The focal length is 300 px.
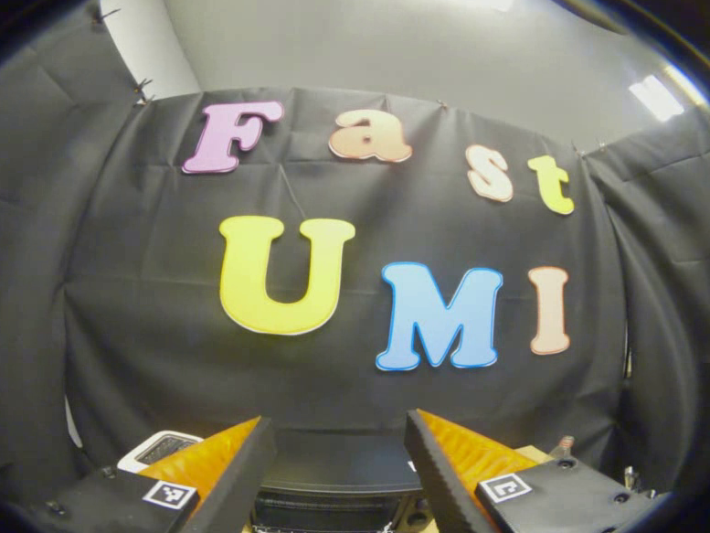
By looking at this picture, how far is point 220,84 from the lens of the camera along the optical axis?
2.124 metres

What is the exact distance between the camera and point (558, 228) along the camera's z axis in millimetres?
919

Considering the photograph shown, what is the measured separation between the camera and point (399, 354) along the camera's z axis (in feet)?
2.368

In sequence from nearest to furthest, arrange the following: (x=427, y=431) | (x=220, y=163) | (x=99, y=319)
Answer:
(x=427, y=431), (x=99, y=319), (x=220, y=163)

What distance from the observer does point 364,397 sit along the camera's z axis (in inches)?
26.78

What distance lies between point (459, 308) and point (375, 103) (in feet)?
2.825

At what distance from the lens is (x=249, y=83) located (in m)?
2.161

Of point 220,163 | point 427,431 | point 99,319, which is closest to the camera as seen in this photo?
point 427,431

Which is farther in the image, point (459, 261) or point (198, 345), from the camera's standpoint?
point (459, 261)

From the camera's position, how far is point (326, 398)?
0.666 meters

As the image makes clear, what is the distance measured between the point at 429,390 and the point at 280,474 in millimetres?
475

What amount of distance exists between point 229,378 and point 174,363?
16.6 centimetres

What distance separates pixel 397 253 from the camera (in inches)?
31.69

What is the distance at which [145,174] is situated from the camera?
2.479 feet

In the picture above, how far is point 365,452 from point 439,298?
0.486m

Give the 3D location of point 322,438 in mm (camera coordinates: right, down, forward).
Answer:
(-64, 419, 527)

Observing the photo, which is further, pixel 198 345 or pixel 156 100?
pixel 156 100

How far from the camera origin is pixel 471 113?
990 mm

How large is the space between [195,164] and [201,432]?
0.935 m

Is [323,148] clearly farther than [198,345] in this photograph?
Yes

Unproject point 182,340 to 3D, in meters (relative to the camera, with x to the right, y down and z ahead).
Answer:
(-0.452, 0.216, 0.648)

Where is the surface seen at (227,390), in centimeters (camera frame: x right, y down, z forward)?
(-32.1, 35.8, 63.3)

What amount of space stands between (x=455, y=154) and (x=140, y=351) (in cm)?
122.0
